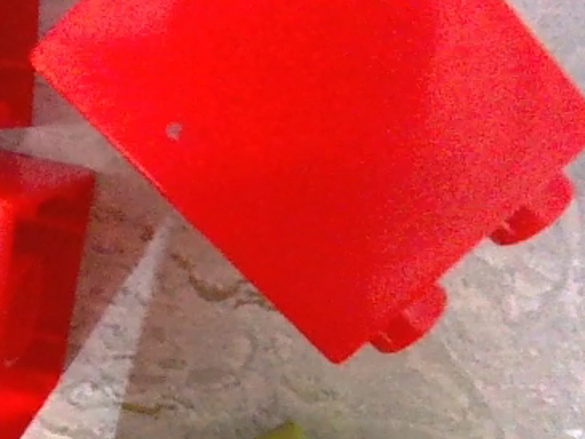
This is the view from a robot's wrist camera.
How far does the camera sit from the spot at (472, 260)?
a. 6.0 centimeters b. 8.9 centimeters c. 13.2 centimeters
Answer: b
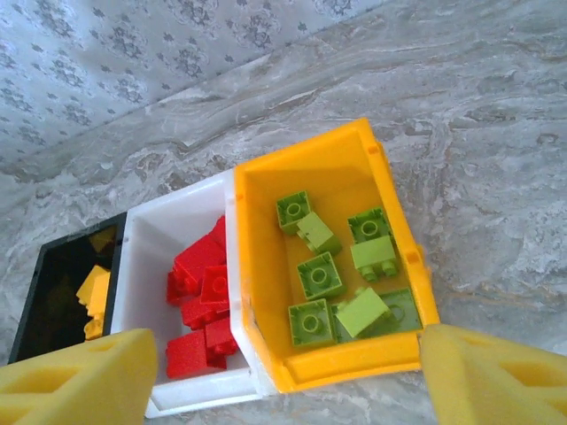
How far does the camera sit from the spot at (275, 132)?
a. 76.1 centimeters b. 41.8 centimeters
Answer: b
